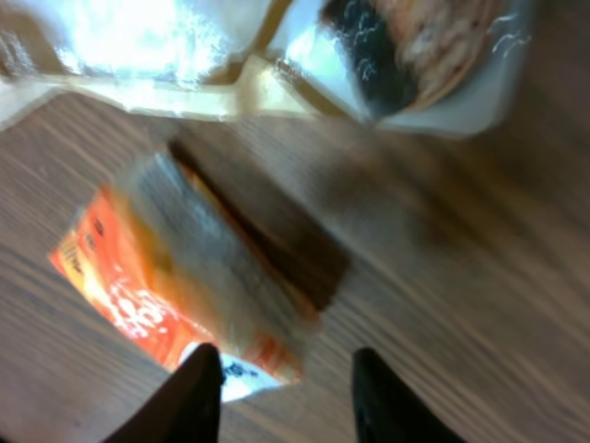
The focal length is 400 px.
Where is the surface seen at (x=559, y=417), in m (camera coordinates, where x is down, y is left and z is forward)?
(0.061, -0.083, 0.123)

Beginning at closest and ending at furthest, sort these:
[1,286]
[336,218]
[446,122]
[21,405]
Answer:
[446,122]
[336,218]
[1,286]
[21,405]

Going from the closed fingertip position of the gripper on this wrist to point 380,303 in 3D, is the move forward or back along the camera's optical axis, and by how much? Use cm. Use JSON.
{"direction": "forward", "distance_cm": 2.8}

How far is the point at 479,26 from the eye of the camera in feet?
0.27

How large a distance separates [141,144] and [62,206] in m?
0.05

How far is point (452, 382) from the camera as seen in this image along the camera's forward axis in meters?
0.13

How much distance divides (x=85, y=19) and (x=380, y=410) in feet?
0.33

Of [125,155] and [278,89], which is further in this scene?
[125,155]

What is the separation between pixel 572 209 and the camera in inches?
3.67

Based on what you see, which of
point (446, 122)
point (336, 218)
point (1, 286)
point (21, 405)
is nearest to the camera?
point (446, 122)

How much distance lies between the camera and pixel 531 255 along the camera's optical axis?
0.10 m

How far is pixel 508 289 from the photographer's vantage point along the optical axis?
4.24 inches

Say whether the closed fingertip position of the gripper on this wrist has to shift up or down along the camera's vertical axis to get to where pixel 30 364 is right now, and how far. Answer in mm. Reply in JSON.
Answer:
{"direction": "down", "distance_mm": 43}

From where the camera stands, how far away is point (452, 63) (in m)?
0.09

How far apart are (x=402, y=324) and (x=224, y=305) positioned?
0.06 meters

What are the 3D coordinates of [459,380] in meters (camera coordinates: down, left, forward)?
(0.051, -0.053, 0.128)

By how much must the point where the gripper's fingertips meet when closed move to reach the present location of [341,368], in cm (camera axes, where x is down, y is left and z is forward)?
(1.8, -1.6, 4.7)

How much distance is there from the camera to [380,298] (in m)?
0.12

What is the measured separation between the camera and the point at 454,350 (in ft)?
0.40

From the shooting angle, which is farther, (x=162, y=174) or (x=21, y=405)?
(x=21, y=405)

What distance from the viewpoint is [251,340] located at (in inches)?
4.46

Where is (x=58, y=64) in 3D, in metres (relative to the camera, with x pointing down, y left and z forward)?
(-0.039, 0.058, 0.098)

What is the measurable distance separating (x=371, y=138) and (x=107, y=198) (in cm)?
7.2

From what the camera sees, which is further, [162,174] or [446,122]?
[162,174]

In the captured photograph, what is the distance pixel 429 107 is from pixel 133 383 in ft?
0.59

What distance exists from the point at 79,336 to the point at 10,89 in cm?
11.8

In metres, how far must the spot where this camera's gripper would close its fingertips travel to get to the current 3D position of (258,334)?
0.02
